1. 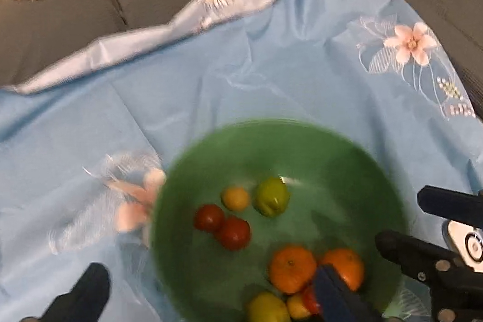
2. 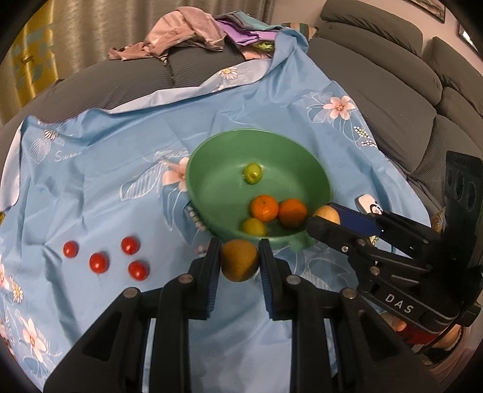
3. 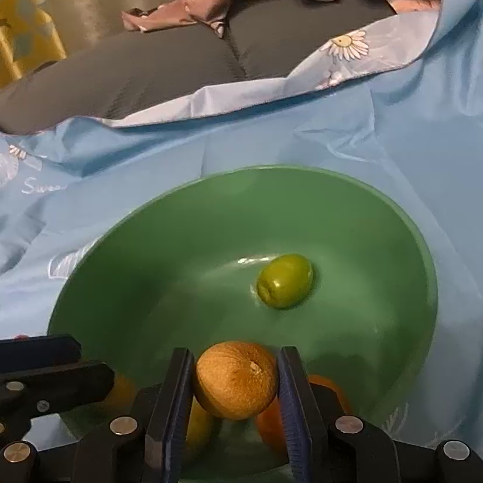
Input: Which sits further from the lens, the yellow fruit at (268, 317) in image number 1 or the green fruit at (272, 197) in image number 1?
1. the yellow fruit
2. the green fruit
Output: 2
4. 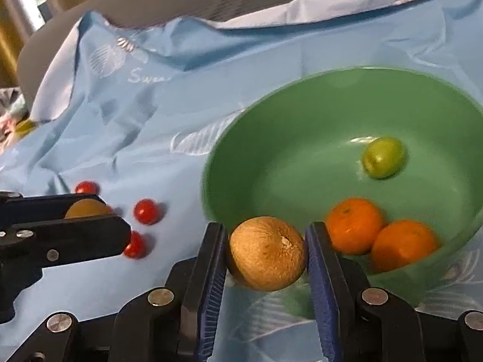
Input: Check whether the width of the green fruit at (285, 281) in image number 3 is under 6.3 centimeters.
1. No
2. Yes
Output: 2
